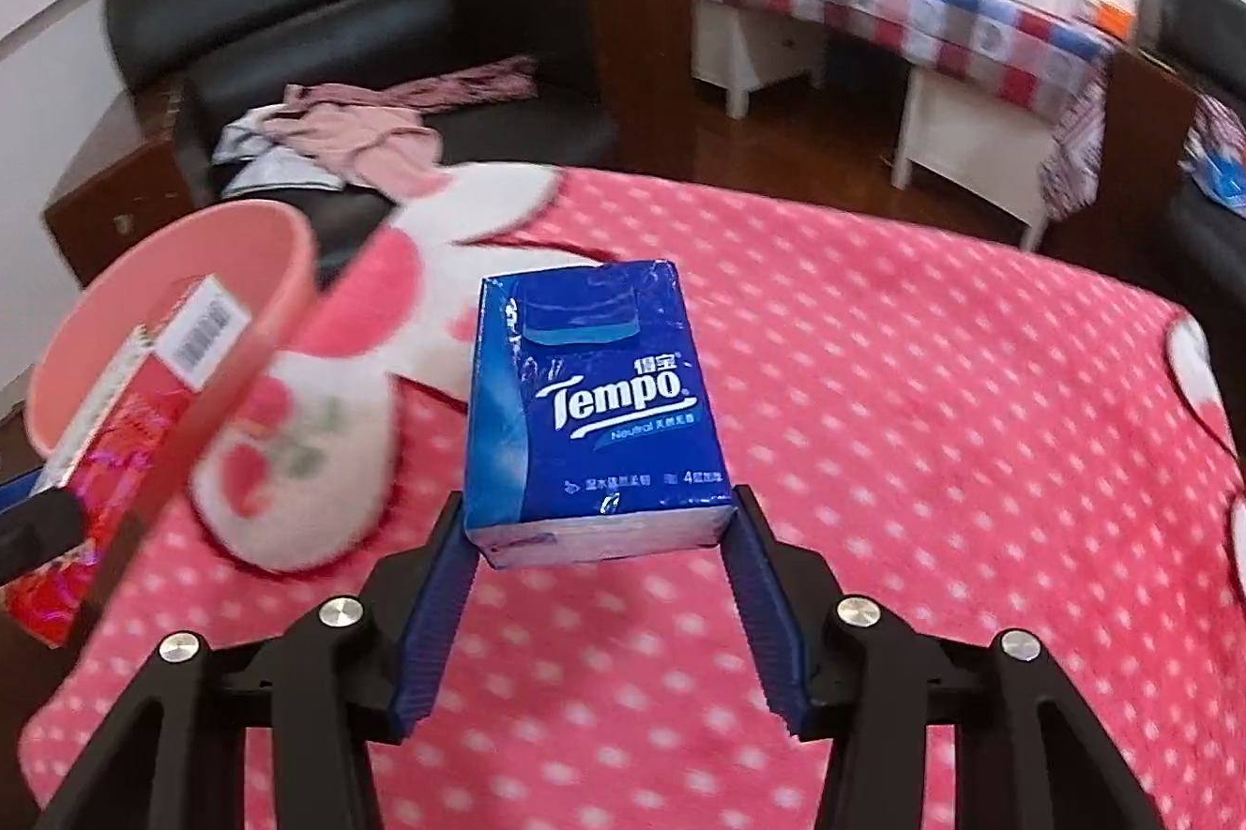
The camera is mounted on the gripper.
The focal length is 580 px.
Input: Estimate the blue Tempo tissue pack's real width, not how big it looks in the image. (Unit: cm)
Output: 5.1 centimeters
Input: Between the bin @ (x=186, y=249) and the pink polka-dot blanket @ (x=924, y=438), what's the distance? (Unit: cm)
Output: 47.6 centimeters
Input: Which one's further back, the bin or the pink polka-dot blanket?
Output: the bin
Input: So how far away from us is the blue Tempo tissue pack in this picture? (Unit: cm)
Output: 12.0 centimeters
